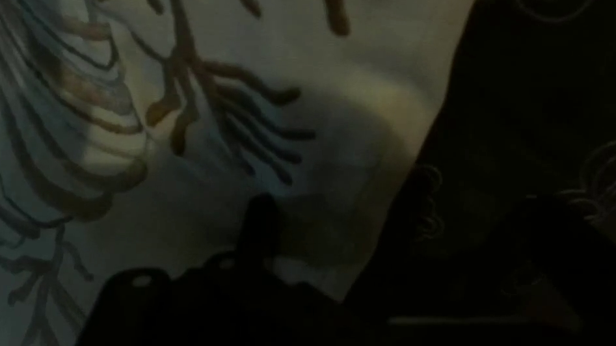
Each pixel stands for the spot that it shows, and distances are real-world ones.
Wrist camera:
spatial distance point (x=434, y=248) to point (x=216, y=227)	75 millimetres.
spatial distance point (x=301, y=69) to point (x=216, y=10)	31 millimetres.
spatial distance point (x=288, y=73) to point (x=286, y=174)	31 millimetres.
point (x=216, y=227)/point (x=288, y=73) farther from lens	Point (x=216, y=227).
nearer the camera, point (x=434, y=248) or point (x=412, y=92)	Point (x=412, y=92).
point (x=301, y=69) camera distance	133 millimetres.
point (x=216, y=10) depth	138 millimetres.
